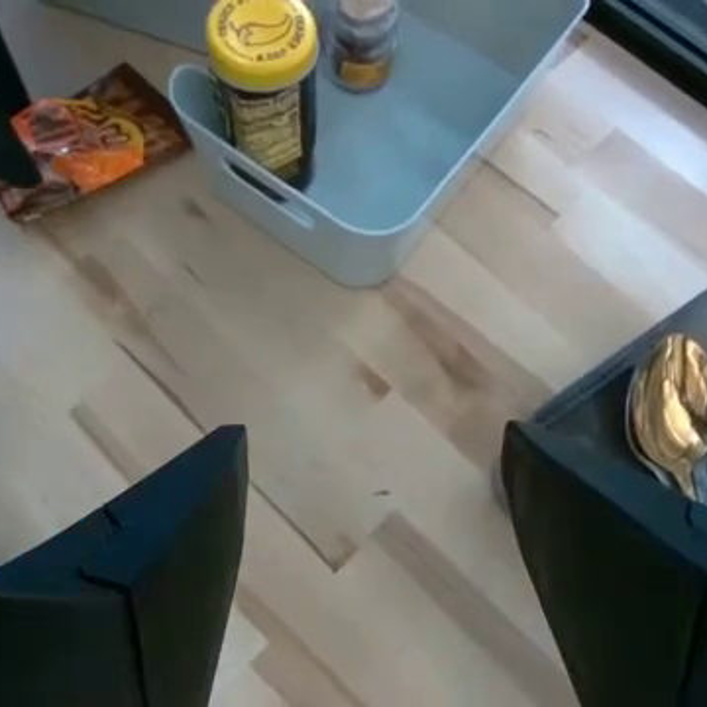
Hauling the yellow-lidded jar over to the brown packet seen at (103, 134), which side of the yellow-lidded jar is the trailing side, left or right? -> right
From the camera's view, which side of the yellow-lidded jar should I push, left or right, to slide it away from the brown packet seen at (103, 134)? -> left
